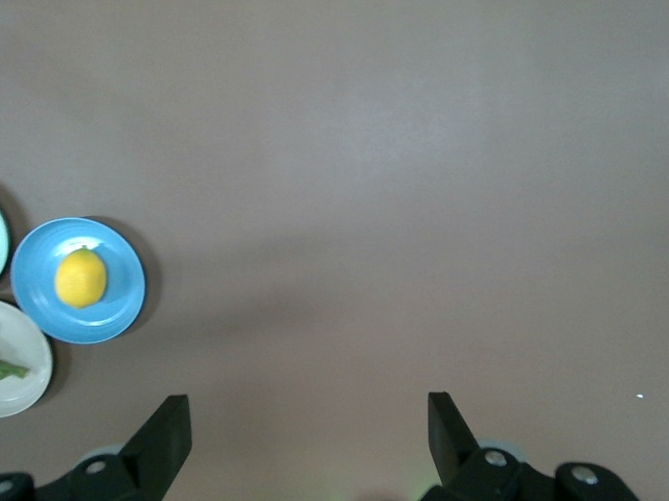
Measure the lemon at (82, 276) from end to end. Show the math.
Real span ≈ 8.5 cm
Edge pixels: (68, 305), (94, 253)
Span in pixels = √((94 − 68)² + (305 − 253)²) = 58 px
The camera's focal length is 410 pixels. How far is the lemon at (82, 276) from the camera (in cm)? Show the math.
Depth = focal length × real span / span in pixels = 410 × 8.5 / 58 = 60.1 cm
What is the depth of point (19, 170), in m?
0.621
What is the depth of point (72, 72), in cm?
59.5
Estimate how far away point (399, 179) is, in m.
0.624
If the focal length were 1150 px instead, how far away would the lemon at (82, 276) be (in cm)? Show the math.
Depth = focal length × real span / span in pixels = 1150 × 8.5 / 58 = 168.5 cm
